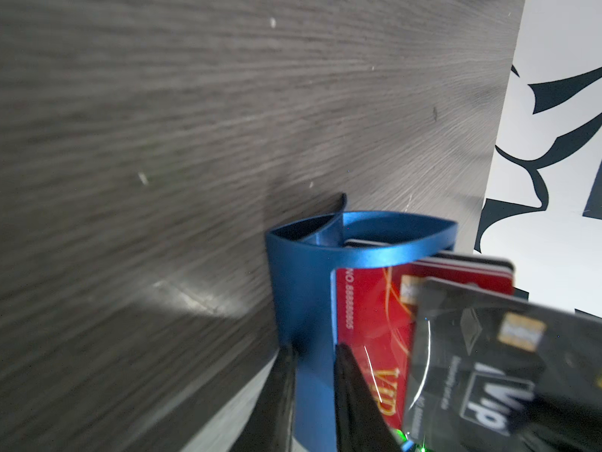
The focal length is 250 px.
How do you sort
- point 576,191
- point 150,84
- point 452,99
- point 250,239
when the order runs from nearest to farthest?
point 150,84 → point 250,239 → point 452,99 → point 576,191

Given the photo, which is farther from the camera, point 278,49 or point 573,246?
point 573,246

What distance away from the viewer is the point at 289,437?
3.11 inches

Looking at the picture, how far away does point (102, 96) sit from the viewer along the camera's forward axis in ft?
0.146

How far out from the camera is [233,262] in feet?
0.241

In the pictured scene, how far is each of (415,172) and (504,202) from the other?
43.2 cm

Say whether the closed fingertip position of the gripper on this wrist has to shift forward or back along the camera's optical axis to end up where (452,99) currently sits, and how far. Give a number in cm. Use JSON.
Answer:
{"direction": "forward", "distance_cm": 9.0}

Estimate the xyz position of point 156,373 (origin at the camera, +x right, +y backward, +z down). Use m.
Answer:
(-0.036, -0.064, 0.034)

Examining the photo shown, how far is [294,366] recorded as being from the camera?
0.088 metres

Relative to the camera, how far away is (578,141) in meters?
0.376

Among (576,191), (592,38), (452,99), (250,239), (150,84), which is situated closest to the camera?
(150,84)

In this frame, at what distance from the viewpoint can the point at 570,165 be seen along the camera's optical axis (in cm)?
39.1

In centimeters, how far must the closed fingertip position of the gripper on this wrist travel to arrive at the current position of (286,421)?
2.3

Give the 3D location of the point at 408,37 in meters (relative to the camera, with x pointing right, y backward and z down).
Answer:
(0.050, -0.115, -0.082)

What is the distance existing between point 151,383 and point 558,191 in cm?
59.0

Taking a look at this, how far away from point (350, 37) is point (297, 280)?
0.079m

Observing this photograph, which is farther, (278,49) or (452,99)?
(452,99)

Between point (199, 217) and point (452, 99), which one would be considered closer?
point (199, 217)

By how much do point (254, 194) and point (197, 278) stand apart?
2.6 cm

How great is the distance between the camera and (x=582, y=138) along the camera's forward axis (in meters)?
0.372

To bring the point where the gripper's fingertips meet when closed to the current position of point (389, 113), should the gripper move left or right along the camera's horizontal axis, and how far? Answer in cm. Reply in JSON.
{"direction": "right", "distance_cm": 4.0}

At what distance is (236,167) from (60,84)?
0.113 ft

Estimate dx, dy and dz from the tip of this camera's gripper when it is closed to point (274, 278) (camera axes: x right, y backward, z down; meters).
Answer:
(-0.011, 0.012, -0.032)

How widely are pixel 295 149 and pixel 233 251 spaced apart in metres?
0.035

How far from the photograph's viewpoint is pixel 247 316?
0.271 ft

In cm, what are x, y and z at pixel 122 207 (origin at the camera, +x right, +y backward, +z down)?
(-3.5, -5.1, -0.3)

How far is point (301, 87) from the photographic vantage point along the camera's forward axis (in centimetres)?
7.5
